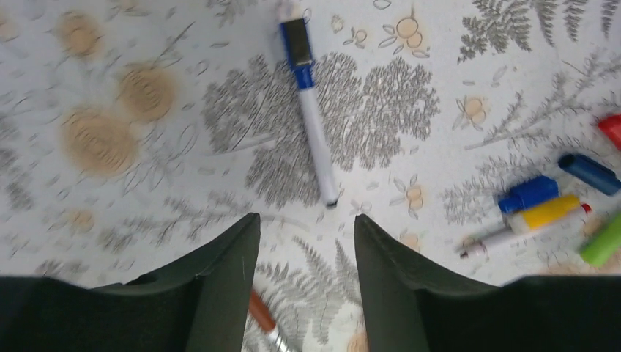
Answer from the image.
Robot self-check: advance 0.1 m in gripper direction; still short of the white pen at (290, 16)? no
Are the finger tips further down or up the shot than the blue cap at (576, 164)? down
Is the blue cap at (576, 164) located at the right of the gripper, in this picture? yes
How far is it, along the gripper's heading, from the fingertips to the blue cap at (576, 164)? roughly 0.049 m
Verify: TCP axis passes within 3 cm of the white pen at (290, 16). no
